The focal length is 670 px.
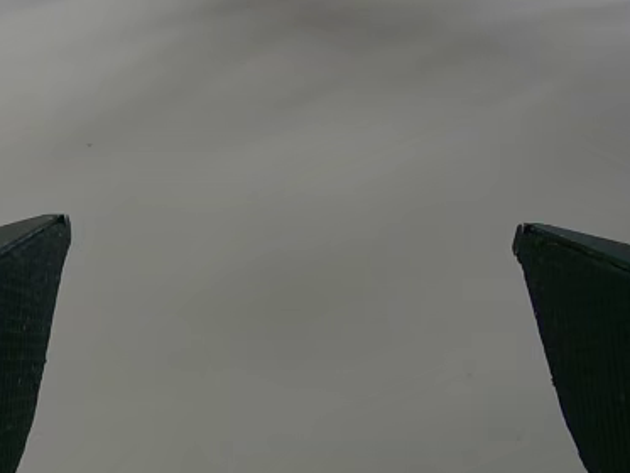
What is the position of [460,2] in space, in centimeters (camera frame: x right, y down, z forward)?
(7.5, -12.2, 34.8)

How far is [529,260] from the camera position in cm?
10.1

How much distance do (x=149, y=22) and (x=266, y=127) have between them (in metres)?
0.118

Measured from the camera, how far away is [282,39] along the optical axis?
328 mm

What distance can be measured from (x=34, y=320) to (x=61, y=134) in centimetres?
21.5

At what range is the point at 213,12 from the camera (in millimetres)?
351

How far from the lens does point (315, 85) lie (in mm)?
298

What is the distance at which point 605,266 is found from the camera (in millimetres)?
83

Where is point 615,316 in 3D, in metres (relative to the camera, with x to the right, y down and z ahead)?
(0.034, 0.009, 0.081)

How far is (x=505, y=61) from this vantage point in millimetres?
309

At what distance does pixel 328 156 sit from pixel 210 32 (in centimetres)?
11.9

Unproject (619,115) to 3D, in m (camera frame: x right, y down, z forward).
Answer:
(0.123, -0.049, 0.280)

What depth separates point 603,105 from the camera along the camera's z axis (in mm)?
285

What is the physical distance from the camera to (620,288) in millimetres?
80

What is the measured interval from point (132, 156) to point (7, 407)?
203 millimetres

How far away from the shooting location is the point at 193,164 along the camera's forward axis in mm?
262
